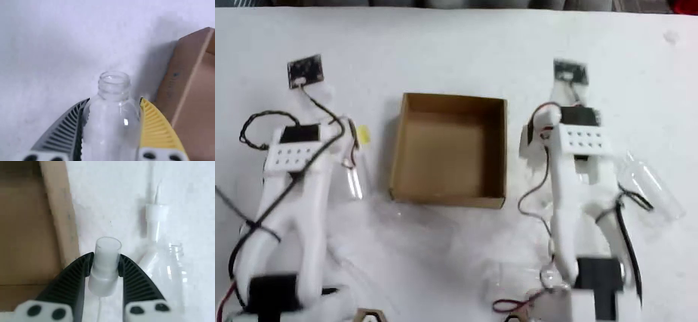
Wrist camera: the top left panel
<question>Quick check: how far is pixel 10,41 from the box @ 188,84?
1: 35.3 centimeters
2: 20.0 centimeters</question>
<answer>2</answer>
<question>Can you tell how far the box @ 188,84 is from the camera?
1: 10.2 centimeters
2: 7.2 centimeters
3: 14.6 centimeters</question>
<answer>3</answer>
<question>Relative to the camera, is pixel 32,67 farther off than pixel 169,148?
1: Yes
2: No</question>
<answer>1</answer>
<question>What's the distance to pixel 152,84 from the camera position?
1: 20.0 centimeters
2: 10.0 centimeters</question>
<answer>1</answer>
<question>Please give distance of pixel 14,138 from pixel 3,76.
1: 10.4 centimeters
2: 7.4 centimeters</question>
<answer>2</answer>
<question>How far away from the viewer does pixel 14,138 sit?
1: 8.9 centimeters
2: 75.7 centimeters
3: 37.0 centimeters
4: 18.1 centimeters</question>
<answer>4</answer>
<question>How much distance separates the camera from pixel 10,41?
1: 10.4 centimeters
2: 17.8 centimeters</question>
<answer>2</answer>
